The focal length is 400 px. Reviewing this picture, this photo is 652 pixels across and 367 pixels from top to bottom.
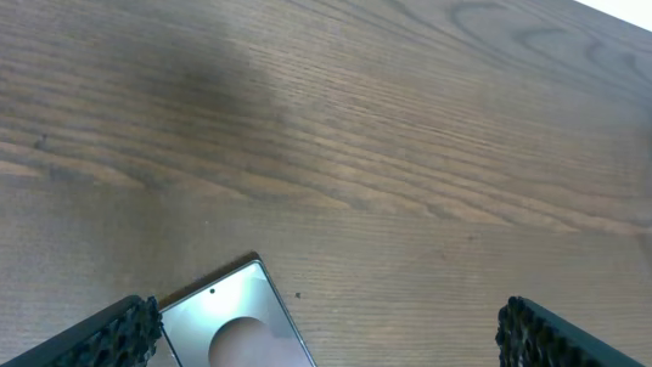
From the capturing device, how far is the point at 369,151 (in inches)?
14.21

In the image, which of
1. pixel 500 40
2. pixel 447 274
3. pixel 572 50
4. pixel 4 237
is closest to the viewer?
pixel 4 237

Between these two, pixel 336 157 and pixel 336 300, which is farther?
pixel 336 157

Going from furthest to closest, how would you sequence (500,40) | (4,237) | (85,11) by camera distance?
(500,40) → (85,11) → (4,237)

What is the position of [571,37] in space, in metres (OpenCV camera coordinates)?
(0.343, -0.205, 0.543)

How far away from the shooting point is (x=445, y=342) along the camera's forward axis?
0.337 metres

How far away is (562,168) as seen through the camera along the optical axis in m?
0.457

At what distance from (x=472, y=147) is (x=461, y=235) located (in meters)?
0.097

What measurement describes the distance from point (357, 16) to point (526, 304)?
0.370 m

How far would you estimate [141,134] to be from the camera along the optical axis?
0.950 ft

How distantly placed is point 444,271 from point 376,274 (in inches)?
2.76

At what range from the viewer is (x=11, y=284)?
0.778 ft

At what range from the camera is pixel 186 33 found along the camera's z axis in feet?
1.067

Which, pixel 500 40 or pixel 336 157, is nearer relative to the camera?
pixel 336 157

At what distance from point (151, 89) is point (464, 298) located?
31.7 centimetres

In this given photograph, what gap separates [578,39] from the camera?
0.548 metres

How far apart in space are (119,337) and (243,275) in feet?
0.654

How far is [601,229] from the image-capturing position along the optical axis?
454 millimetres

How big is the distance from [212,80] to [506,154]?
0.313 meters

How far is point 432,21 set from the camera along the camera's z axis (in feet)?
1.451

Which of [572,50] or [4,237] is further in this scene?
[572,50]

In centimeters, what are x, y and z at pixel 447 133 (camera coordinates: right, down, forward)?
(12.4, -5.2, 40.3)

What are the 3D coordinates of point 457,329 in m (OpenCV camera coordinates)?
(0.116, 0.128, 0.344)
